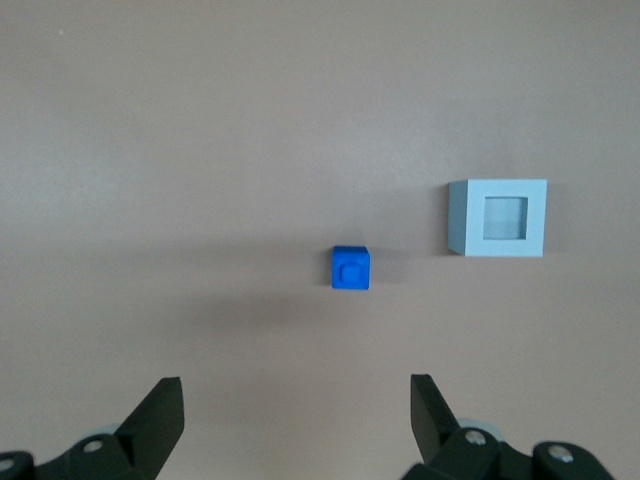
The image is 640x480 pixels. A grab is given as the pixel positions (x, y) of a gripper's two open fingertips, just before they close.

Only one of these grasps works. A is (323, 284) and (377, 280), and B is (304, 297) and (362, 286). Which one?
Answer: A

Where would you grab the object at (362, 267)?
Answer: [[323, 269], [377, 269]]

